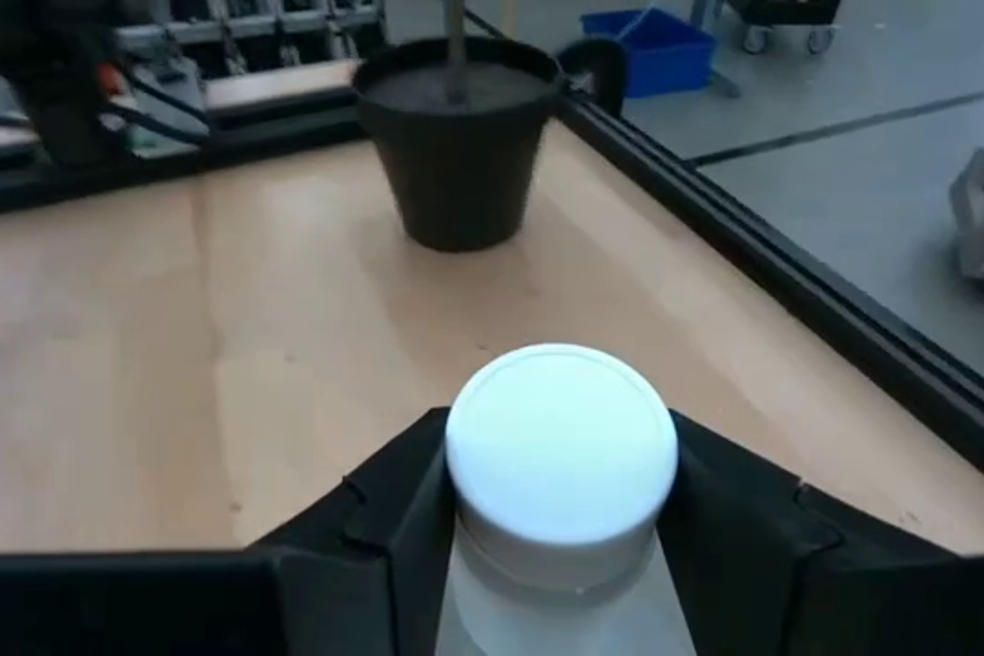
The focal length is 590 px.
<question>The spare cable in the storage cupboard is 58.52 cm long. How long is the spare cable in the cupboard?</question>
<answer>58.52 cm</answer>
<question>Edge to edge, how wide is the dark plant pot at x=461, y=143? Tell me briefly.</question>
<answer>It measures about 9cm.</answer>
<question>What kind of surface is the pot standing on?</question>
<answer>A light wooden tabletop</answer>
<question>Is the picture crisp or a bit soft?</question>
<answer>A bit soft and blurry</answer>
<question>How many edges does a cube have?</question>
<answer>Twelve</answer>
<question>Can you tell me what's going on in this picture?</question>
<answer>A black gripper holds a white-capped container over a wooden table, with a dark plant pot standing further back.</answer>
